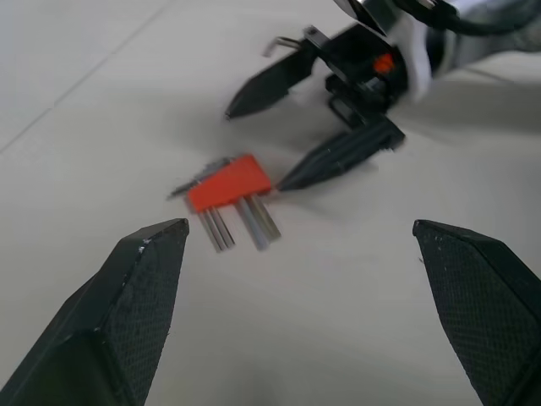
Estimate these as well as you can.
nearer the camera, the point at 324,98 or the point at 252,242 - the point at 252,242
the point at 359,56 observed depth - 198 mm
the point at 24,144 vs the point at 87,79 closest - the point at 24,144
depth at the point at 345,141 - 185 mm
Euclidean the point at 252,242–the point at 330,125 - 103 mm
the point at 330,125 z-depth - 231 mm
